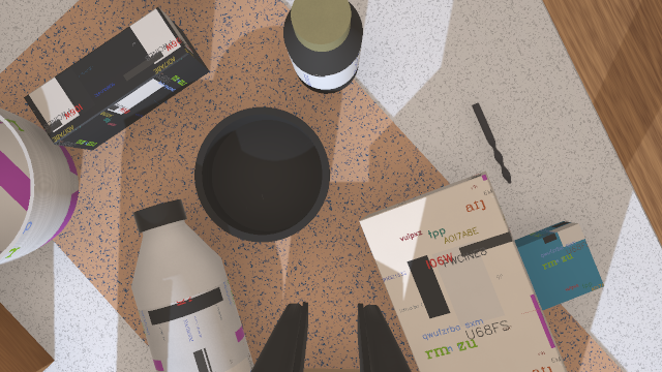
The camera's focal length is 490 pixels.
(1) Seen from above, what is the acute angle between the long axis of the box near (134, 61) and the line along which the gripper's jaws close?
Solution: 35°.
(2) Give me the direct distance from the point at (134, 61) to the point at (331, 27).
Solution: 125 millimetres.
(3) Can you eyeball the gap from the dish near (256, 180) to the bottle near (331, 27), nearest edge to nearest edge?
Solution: 23 millimetres.
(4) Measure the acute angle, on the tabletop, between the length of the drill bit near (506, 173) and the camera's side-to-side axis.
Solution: 66°.
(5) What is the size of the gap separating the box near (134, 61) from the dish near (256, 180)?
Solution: 39 millimetres.
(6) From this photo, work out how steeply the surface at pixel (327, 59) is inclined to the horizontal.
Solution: 63°.
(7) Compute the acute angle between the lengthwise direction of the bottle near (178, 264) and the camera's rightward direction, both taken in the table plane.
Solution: 73°.
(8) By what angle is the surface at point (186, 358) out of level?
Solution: 2°.
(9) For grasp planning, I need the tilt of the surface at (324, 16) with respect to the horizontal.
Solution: 0°.
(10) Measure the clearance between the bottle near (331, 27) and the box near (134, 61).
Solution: 58 millimetres.
